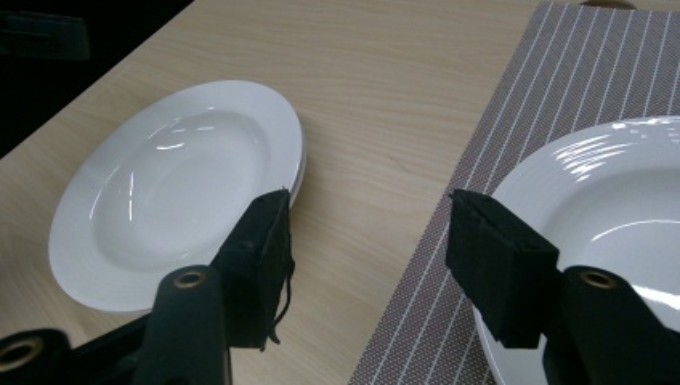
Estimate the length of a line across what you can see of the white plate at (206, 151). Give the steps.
True size ≈ 20.8 cm
Edge pixels: (56, 276), (287, 101)
Size in the image = √((287 − 56)² + (276 − 101)²) = 290 px
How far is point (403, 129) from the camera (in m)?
0.295
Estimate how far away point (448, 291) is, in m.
0.211
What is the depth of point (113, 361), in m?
0.061
